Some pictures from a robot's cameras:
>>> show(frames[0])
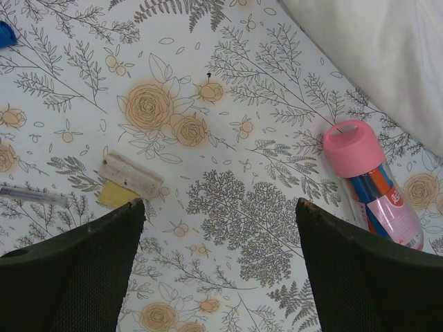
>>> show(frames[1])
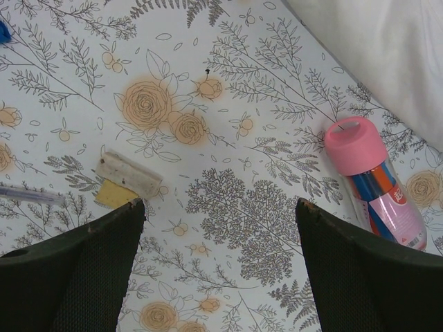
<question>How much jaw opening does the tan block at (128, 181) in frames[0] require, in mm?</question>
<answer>25 mm.</answer>
